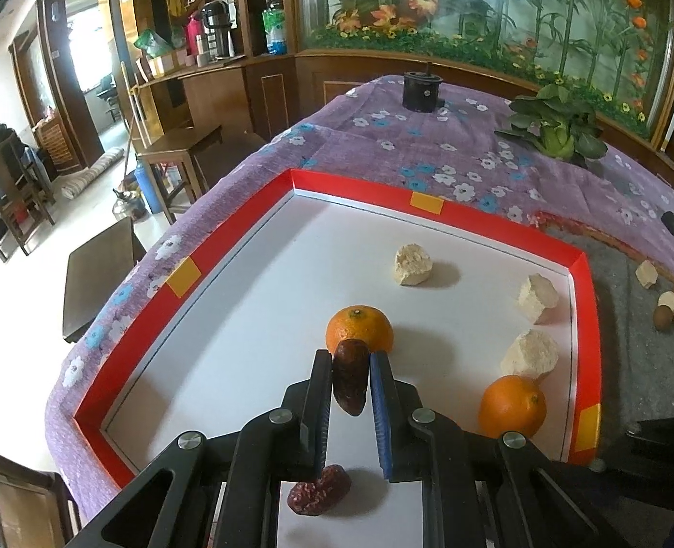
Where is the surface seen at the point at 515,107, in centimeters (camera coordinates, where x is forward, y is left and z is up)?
(33.3, -26.0, 25.2)

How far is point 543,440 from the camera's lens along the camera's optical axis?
0.369 ft

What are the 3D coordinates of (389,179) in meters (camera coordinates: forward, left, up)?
(0.282, -0.051, 0.094)

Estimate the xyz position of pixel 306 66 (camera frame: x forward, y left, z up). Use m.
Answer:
(1.131, 0.150, 0.961)

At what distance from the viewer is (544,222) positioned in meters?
0.229

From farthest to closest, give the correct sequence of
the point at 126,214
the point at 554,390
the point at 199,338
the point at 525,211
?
the point at 126,214 → the point at 525,211 → the point at 199,338 → the point at 554,390

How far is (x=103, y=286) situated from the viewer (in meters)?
0.565

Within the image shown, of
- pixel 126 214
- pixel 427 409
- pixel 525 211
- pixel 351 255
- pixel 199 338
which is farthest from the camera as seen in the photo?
pixel 126 214

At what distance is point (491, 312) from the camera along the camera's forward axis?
0.170m

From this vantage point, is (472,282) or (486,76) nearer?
(472,282)

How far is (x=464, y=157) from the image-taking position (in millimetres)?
317

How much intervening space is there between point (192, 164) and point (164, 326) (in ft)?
3.679

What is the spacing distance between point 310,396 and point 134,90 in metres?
2.043

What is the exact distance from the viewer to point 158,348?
0.548ft

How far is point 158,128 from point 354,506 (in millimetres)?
2140

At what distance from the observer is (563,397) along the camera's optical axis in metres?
0.126

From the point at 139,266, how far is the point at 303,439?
0.217m

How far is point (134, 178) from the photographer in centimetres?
160.9

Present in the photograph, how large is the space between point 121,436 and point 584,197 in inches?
20.03

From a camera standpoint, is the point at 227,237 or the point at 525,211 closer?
the point at 227,237

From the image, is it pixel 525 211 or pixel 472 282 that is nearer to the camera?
pixel 472 282

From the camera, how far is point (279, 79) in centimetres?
117.4

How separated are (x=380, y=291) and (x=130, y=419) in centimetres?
18.0
